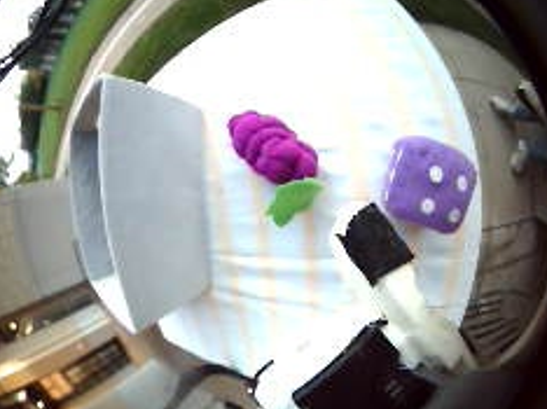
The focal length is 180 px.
what depth is point column 354, row 174 at
(Unit: inches) Answer in JSON.
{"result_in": 7.7}
Point column 286, row 169 is how far from the camera? (Unit: inches) Answer in JSON.
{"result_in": 6.4}
Please estimate how far point column 213, row 96 lies from point column 253, row 304. (Unit: inches) Answer in JSON.
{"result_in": 13.4}
